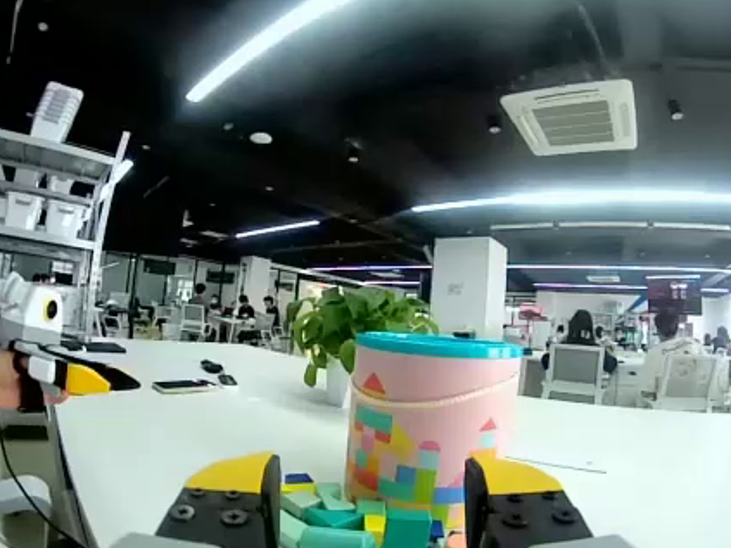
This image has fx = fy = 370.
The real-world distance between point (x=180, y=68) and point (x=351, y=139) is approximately 1.8 m.
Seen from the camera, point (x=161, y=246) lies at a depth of 2.3 m.
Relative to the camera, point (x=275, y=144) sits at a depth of 3.6 m.
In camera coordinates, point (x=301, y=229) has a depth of 5.8 m.
